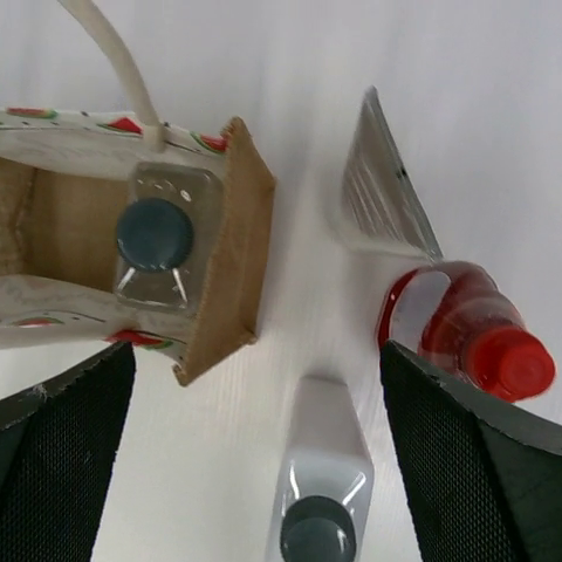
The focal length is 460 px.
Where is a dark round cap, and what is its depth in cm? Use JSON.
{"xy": [153, 228], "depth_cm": 21.3}
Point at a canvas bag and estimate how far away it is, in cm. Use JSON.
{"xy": [11, 196], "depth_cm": 35.1}
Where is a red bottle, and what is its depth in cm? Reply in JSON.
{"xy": [445, 309], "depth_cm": 22.9}
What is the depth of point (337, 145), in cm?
37.8
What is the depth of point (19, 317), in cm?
29.0
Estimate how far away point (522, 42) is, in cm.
36.1
